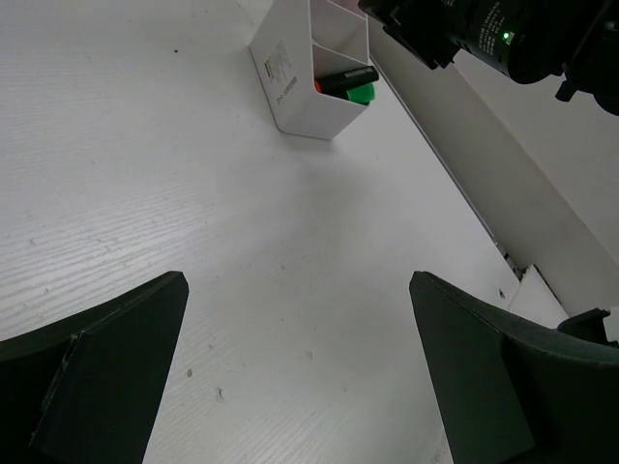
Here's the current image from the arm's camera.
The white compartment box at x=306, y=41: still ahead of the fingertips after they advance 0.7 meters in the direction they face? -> no
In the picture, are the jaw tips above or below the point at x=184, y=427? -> above
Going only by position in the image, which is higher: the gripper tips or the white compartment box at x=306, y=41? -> the white compartment box at x=306, y=41
